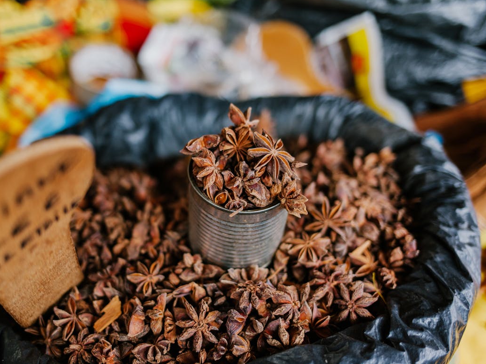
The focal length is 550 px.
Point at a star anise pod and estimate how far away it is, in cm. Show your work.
Pixel: (199, 325)
Endpoints: (195, 351), (201, 301)
Size in the image = √((201 - 195)² + (351 - 301)²) = 50 px
Actual size ≈ 3.0 cm
Distance = focal length · actual size / size in the image = 550 · 3.0 / 50 = 33.0 cm
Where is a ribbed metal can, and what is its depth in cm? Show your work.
Pixel: (234, 230)
Endpoints: (189, 217), (278, 245)
Size in the image = √((278 - 189)² + (245 - 217)²) = 93 px
Actual size ≈ 5.7 cm
Distance = focal length · actual size / size in the image = 550 · 5.7 / 93 = 33.7 cm
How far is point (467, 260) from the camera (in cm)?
35.2
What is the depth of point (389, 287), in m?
0.354
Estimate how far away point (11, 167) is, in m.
0.246
